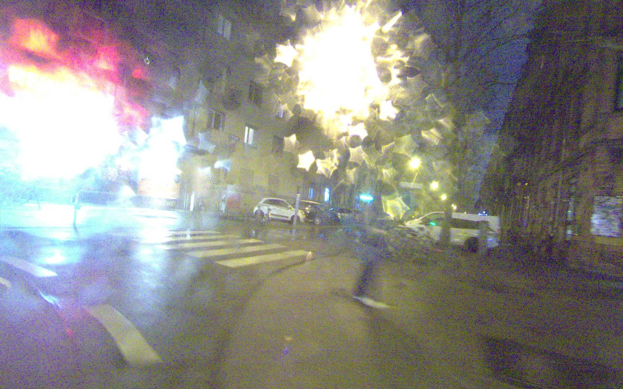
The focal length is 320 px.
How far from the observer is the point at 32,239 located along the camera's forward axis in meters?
13.2

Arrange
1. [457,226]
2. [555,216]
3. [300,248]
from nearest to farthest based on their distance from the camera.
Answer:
[300,248] < [457,226] < [555,216]

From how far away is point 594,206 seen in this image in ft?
38.6

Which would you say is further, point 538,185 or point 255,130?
point 255,130

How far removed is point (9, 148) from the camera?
12281mm

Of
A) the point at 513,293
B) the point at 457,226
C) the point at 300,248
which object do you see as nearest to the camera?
the point at 513,293

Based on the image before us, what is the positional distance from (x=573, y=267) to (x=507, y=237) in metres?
21.7

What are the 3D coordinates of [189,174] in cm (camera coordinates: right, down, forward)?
(-781, -173, 2020)

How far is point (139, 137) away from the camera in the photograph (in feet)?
49.8

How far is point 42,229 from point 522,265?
1504cm

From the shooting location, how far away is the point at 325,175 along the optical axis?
3918cm

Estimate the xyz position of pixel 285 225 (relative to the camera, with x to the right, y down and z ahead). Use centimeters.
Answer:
(-165, 128, 1947)

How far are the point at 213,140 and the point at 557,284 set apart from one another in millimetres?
18648

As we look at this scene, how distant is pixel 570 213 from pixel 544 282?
28.6ft

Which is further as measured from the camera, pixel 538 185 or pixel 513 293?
pixel 538 185

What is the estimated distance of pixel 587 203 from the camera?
11977 millimetres

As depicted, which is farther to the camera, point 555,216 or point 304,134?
point 304,134

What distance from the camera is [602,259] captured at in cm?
1138

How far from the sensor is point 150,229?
1058cm

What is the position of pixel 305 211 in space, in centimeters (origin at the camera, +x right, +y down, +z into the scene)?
(-47, 48, 1981)

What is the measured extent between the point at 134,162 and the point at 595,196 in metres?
20.5

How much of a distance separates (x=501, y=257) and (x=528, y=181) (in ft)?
47.8

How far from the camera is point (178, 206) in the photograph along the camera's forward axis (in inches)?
773
